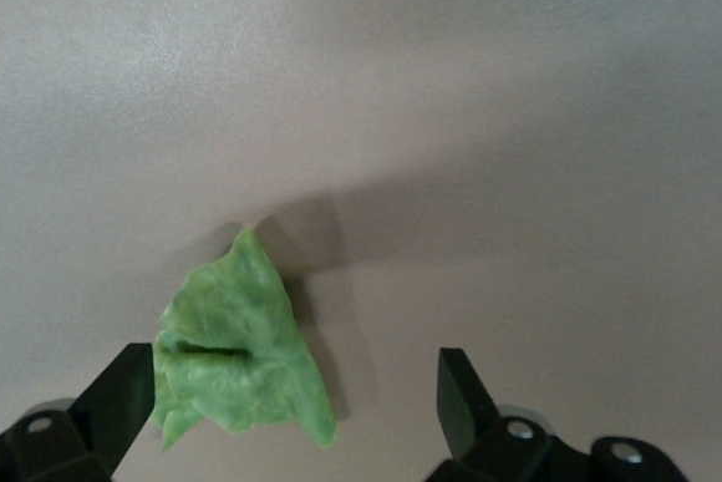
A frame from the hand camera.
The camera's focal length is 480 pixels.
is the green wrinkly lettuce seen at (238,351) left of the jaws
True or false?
True

